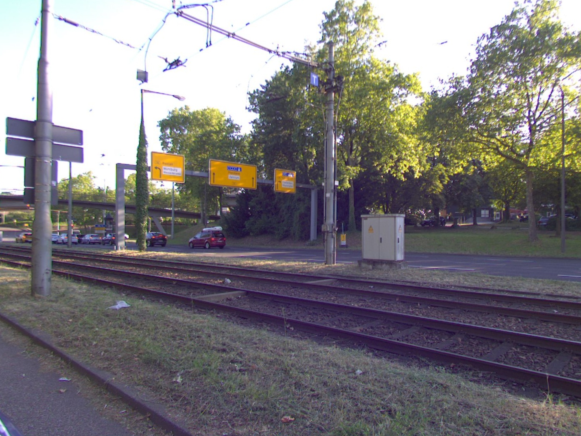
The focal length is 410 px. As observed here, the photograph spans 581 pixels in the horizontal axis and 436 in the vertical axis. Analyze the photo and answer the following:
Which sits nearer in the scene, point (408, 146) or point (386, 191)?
point (408, 146)

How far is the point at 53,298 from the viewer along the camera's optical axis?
28.3 feet

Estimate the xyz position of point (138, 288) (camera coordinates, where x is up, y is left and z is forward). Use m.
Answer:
(-1.85, 4.09, 11.35)

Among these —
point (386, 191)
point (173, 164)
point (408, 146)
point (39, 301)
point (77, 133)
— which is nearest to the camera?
point (39, 301)

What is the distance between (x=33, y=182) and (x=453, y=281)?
9985mm

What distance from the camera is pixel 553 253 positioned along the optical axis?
24.0m

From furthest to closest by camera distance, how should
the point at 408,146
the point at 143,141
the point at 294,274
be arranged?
the point at 408,146, the point at 143,141, the point at 294,274

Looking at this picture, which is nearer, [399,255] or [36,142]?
[36,142]

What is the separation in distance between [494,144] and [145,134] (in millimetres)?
24104

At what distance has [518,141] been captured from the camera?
26699 mm

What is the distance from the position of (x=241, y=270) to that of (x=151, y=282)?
3480 millimetres

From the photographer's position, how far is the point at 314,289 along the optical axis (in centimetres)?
1053

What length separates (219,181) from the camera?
1298 inches

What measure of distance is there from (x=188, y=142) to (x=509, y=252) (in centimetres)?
5033

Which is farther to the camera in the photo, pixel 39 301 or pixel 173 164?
pixel 173 164

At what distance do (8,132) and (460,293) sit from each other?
10.2m

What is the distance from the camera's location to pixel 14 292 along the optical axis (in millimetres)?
9344

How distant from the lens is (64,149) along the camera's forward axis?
9263mm

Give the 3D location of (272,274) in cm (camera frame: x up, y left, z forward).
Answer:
(-187, 60, 1396)

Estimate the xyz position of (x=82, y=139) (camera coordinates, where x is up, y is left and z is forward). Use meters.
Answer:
(1.69, 4.56, 9.38)

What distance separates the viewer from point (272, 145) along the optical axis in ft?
146

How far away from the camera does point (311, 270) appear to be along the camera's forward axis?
14.1 m

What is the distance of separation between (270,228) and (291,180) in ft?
34.5
